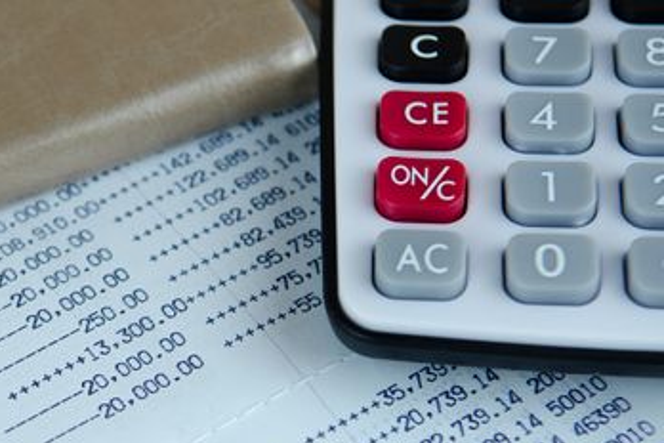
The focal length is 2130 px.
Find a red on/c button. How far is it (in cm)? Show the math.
Location: (420, 189)
Edges: (374, 188), (466, 191)
Apparent size = √((466 − 374)² + (191 − 188)²) = 92 px
Actual size ≈ 1.3 cm
Depth = focal length × actual size ÷ apparent size = 2130 × 1.3 ÷ 92 = 30.1 cm
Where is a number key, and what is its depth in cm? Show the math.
Location: (550, 193)
Edges: (506, 191), (596, 195)
Apparent size = √((596 − 506)² + (195 − 191)²) = 90 px
Actual size ≈ 1.3 cm
Depth = focal length × actual size ÷ apparent size = 2130 × 1.3 ÷ 90 = 30.8 cm
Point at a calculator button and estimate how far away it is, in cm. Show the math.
Location: (552, 268)
Edges: (504, 266), (600, 272)
Apparent size = √((600 − 504)² + (272 − 266)²) = 96 px
Actual size ≈ 1.3 cm
Depth = focal length × actual size ÷ apparent size = 2130 × 1.3 ÷ 96 = 28.8 cm
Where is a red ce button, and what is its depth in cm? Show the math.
Location: (422, 121)
Edges: (378, 119), (466, 121)
Apparent size = √((466 − 378)² + (121 − 119)²) = 88 px
Actual size ≈ 1.3 cm
Depth = focal length × actual size ÷ apparent size = 2130 × 1.3 ÷ 88 = 31.5 cm
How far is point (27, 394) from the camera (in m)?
0.304
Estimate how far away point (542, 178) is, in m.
0.304
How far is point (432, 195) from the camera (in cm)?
30.3
